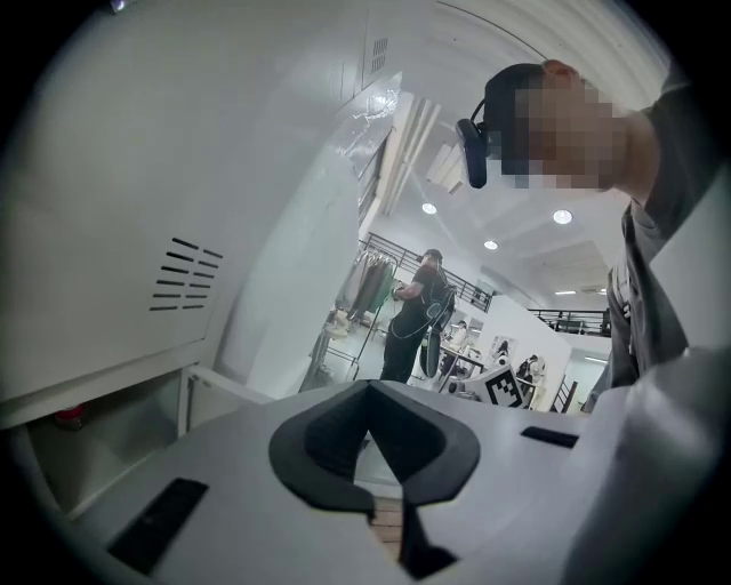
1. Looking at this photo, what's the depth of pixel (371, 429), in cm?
9.4
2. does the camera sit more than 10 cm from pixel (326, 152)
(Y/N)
Y
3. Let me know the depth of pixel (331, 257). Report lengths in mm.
418
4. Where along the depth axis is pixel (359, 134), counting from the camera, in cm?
44.3
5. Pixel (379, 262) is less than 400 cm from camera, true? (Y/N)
Y
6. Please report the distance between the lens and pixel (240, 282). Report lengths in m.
0.195
